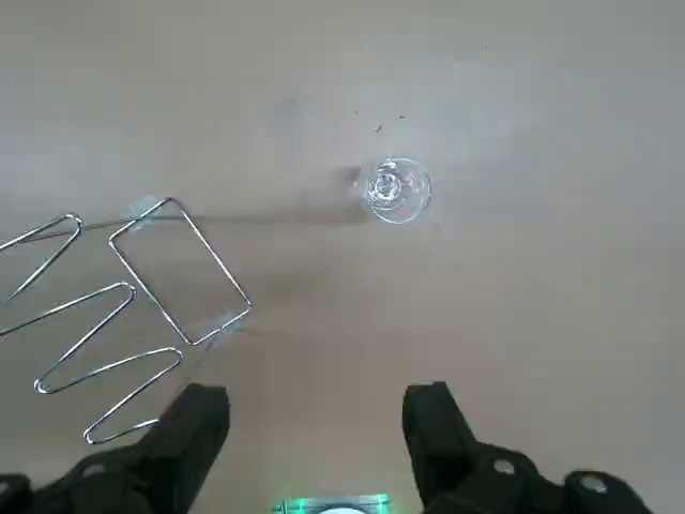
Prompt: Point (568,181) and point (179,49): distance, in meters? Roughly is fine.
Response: 0.56 meters.

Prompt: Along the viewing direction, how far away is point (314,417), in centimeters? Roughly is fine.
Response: 66 centimeters.

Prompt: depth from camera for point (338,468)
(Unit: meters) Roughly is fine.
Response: 0.68 meters.

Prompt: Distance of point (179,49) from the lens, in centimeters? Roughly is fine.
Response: 54 centimeters.

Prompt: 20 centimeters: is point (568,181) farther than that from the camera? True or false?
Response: True.

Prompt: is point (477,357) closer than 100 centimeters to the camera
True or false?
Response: True.

